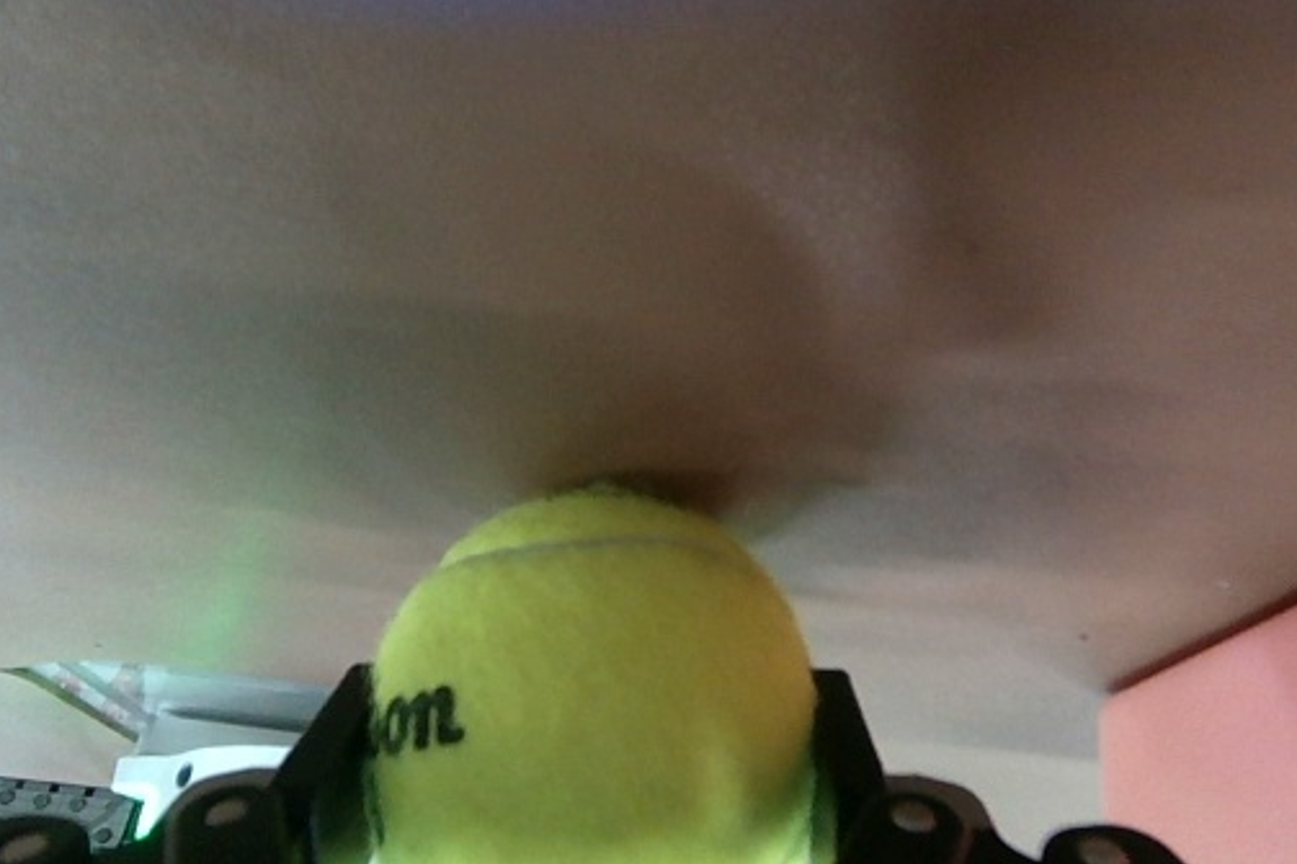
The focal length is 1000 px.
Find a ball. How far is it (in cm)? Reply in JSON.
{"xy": [594, 723], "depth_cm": 11.6}
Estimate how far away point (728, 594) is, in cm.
13.1
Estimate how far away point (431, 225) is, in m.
0.097
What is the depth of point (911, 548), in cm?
15.3
